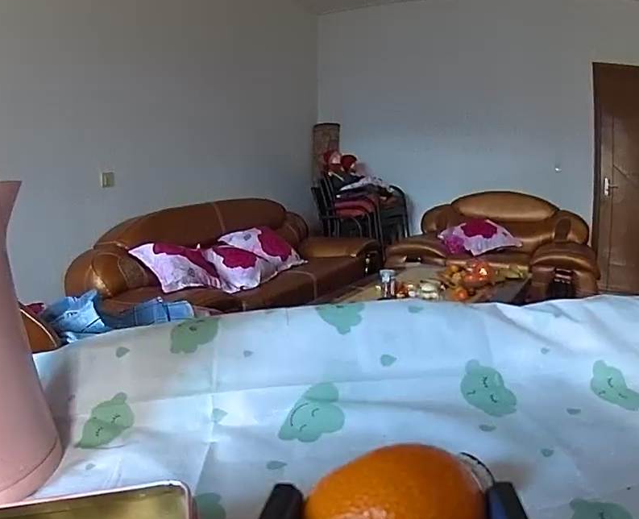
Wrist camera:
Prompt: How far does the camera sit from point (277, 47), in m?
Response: around 4.24 m

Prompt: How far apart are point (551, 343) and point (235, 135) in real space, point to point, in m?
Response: around 3.69 m

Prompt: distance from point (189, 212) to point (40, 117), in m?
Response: around 1.17 m

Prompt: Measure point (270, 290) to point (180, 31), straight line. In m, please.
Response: around 2.08 m

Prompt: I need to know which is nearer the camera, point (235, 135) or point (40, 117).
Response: point (40, 117)

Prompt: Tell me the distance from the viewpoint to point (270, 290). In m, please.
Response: around 2.66 m

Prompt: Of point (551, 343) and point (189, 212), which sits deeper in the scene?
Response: point (189, 212)

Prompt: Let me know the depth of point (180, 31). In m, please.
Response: around 3.23 m

